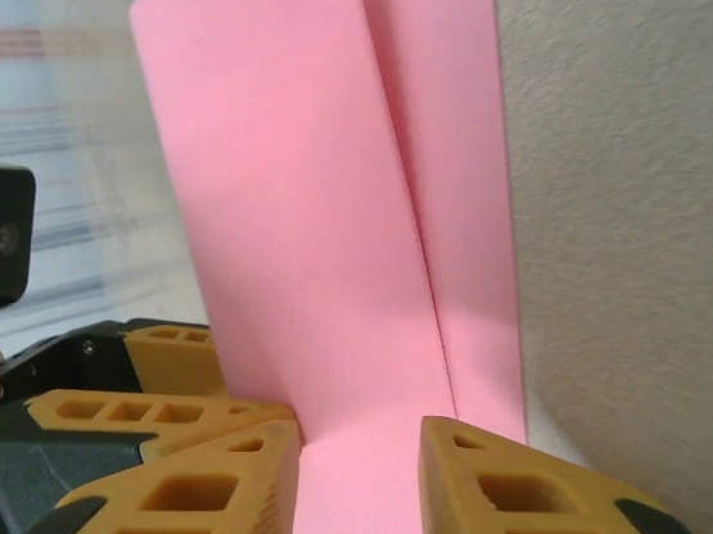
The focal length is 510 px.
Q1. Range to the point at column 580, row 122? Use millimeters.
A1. 72

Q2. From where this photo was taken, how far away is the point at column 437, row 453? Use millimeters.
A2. 77

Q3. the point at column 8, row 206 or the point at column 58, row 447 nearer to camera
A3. point at column 58, row 447

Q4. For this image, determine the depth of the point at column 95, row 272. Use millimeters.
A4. 652

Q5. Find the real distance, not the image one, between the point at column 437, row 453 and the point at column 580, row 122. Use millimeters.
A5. 53

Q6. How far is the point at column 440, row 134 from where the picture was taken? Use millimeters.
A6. 95

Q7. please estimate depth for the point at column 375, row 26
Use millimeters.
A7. 101

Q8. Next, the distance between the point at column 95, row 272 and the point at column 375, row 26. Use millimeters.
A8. 651

